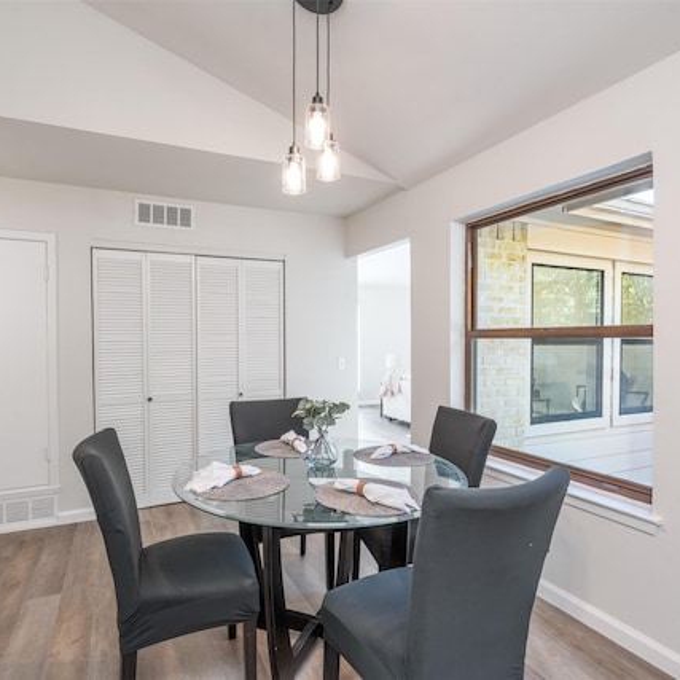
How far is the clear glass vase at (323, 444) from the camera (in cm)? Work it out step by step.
Edge pixels: (322, 425), (322, 469)
Actual span ≈ 21.0 cm
Span in pixels = 469 − 425 = 44 px
Focal length ≈ 450 px
Depth = focal length × actual span / span in pixels = 450 × 21.0 / 44 = 214.8 cm
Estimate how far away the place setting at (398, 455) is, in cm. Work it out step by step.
Edge pixels: (353, 456), (433, 456)
Actual span ≈ 39.3 cm
Span in pixels = 433 − 353 = 80 px
Depth = focal length × actual span / span in pixels = 450 × 39.3 / 80 = 221.1 cm
